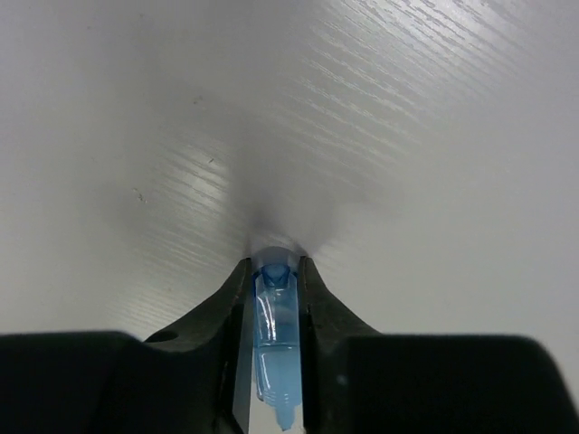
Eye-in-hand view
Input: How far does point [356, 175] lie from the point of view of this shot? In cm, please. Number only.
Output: 13.2
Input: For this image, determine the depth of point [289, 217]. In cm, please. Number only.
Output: 14.0
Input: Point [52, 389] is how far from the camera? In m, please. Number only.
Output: 0.031
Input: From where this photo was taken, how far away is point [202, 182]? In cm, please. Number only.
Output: 13.2
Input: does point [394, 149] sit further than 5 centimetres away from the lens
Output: yes
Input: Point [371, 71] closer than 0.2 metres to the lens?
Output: yes
